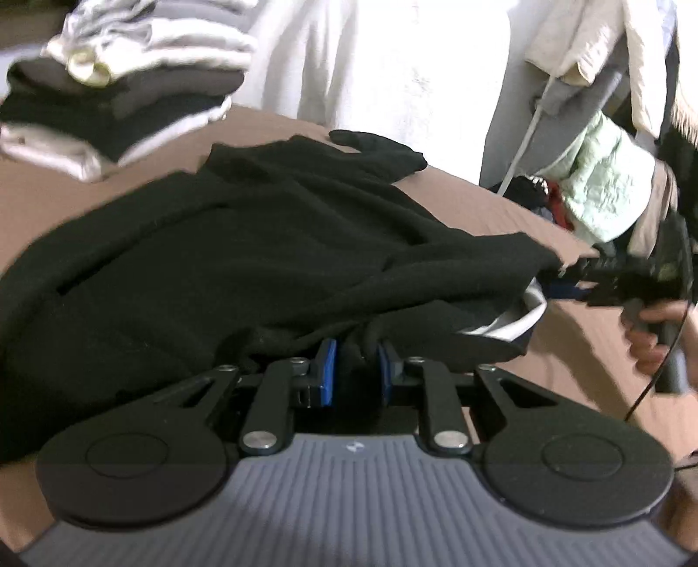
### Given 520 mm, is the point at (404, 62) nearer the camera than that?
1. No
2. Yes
1. No

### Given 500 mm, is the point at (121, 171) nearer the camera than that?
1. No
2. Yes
2. Yes

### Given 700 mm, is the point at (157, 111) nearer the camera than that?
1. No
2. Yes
2. Yes

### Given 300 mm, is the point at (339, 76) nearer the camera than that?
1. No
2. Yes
1. No

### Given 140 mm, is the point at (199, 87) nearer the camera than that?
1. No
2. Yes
1. No

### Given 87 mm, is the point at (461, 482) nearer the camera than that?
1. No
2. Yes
2. Yes

